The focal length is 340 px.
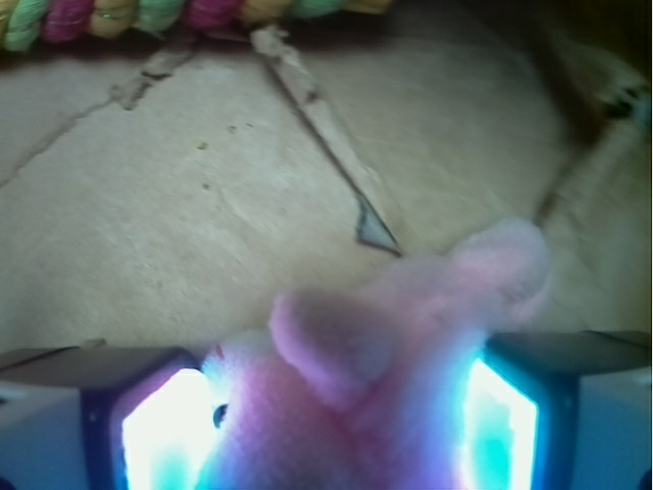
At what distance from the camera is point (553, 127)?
0.247ft

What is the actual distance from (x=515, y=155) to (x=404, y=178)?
0.027 m

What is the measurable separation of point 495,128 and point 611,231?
0.037 metres

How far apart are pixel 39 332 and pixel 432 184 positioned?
3.42 inches

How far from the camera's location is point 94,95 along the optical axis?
0.222 ft

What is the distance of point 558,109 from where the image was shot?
0.076 metres

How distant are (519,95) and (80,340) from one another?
11.0 centimetres

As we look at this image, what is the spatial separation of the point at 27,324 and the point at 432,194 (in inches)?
3.47

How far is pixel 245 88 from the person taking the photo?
7.1 centimetres

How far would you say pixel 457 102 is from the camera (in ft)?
0.245

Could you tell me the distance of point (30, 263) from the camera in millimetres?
65

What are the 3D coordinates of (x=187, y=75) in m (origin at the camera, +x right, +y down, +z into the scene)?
(-0.026, -0.037, 0.070)

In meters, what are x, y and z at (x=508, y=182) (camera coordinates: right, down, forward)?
(0.044, -0.015, 0.073)

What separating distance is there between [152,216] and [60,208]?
0.019 m

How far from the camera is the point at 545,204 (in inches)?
2.89

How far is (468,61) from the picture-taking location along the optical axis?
0.076m

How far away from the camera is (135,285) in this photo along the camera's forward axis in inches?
2.60

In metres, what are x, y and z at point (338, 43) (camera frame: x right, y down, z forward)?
(0.006, -0.046, 0.073)
